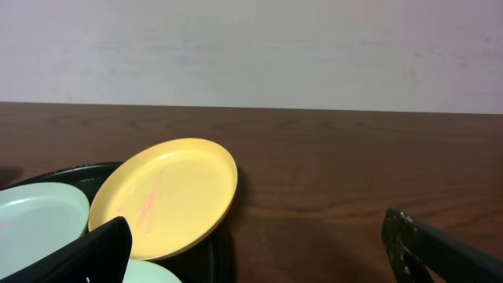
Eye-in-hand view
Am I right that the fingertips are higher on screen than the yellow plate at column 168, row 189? no
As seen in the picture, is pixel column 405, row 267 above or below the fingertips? below
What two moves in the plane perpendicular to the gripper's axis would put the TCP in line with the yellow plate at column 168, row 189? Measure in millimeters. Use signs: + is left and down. 110, 133
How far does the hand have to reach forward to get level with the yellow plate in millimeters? 213
